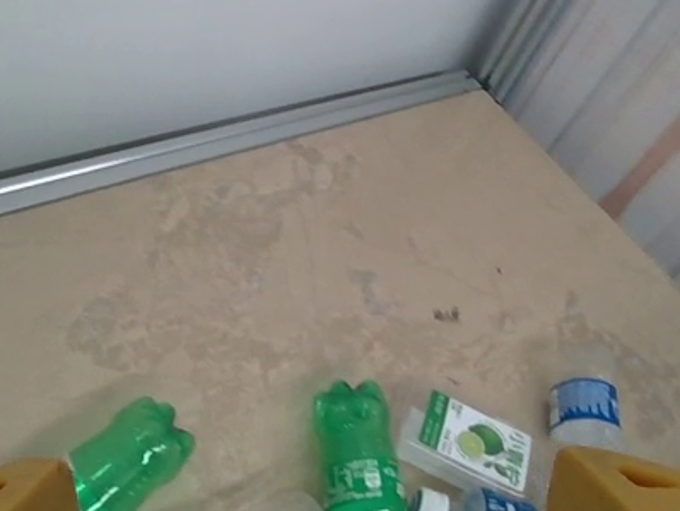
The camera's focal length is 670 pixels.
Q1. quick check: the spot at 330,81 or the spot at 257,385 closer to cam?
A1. spot at 257,385

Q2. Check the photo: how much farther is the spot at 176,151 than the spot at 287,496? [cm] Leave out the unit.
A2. 22.2

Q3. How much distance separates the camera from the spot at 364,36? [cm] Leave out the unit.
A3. 86.2

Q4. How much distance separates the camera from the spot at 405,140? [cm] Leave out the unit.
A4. 83.3

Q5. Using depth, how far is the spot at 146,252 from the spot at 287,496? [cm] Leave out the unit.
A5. 26.1

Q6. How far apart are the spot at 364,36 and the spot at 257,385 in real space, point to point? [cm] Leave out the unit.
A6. 50.2

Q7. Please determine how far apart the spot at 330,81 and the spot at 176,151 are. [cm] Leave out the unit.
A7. 27.2

